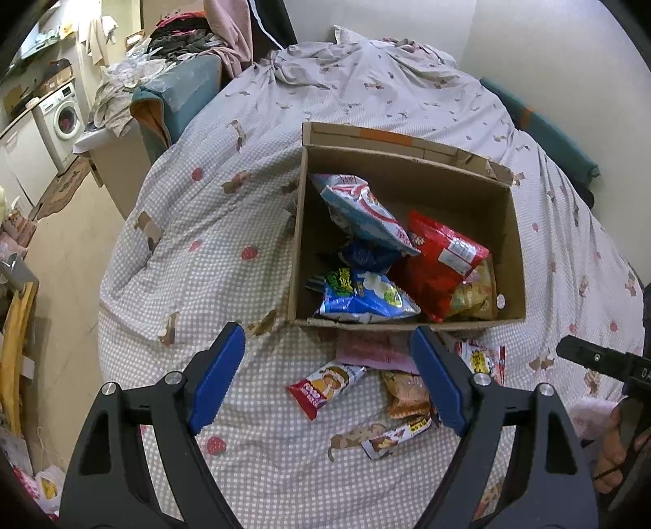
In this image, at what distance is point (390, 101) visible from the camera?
725mm

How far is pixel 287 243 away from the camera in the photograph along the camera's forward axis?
0.348 meters

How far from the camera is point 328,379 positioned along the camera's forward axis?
9.40 inches

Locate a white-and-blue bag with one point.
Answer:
(361, 212)

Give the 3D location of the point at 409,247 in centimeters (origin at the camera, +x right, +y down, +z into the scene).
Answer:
(8.4, -1.4, 24.5)

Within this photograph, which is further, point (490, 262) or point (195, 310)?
point (490, 262)

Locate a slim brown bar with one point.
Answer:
(394, 438)

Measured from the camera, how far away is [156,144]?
33.9 cm

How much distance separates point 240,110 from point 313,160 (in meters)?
0.350

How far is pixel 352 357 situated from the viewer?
10.16 inches

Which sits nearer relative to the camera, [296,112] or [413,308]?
[413,308]

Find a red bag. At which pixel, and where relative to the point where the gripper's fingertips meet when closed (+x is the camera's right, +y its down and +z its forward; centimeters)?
(443, 261), offset (12.9, -3.5, 12.6)

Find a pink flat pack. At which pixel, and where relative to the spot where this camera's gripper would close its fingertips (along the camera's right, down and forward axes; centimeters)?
(374, 352), offset (5.3, 6.8, 13.5)

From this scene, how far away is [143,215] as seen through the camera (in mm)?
307

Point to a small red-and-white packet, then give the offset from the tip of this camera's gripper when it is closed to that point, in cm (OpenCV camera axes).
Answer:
(326, 385), offset (-0.1, 9.2, 10.4)

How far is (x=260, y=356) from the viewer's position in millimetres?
253

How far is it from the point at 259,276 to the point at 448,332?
0.253 meters

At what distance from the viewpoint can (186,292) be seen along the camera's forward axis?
0.935ft

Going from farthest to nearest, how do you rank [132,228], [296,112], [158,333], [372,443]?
[296,112] → [132,228] → [158,333] → [372,443]

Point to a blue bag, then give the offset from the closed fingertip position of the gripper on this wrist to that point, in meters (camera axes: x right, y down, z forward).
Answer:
[361,297], offset (0.035, 0.001, 0.114)

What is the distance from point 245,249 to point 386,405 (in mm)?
267

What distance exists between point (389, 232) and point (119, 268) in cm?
37.9

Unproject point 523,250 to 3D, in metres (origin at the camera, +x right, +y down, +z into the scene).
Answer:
(0.387, -0.020, 0.384)
